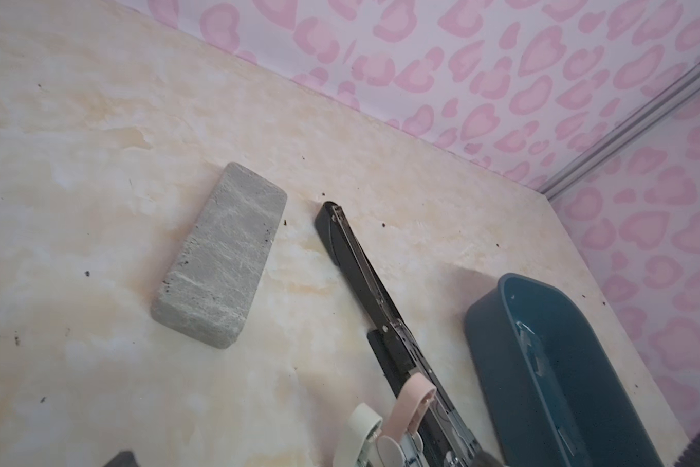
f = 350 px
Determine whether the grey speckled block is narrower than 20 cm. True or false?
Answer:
True
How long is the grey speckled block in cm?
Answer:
15.7 cm
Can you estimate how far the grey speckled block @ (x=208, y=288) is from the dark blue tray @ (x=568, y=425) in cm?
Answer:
45.2 cm
